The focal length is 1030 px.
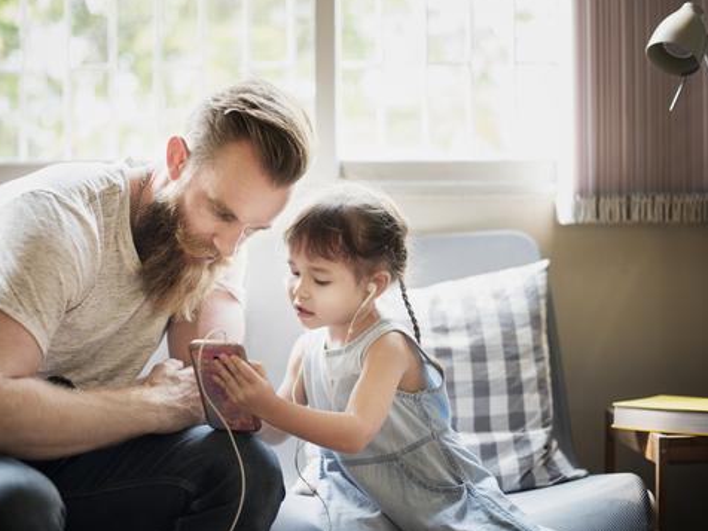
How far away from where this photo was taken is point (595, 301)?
2854 millimetres

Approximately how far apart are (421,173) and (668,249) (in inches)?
27.9

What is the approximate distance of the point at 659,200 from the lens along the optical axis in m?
2.76

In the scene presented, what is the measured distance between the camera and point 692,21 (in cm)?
236

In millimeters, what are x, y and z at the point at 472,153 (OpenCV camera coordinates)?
(358, -338, 3141)

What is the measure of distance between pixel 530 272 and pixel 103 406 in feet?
3.98

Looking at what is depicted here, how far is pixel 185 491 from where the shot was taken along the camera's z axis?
1701mm

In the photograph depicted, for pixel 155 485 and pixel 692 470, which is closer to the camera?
pixel 155 485

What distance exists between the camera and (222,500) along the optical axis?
1.69 metres

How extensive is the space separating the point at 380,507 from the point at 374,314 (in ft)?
1.24

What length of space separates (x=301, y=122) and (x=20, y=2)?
143 centimetres

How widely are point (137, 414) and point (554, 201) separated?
153 cm

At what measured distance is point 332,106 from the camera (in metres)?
2.81

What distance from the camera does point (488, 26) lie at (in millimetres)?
3074

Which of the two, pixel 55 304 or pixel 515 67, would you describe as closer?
pixel 55 304

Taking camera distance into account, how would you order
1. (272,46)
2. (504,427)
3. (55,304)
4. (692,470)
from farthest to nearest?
1. (272,46)
2. (692,470)
3. (504,427)
4. (55,304)

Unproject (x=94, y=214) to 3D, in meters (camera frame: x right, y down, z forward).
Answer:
(-0.46, -0.09, 1.81)

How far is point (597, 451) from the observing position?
113 inches

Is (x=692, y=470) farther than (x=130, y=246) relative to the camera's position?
Yes

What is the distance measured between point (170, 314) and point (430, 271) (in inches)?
35.2

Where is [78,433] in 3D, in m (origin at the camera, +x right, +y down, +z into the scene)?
(-0.44, 0.27, 1.61)

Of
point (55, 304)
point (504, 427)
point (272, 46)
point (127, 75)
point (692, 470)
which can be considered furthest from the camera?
point (272, 46)

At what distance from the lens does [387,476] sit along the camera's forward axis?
193 centimetres
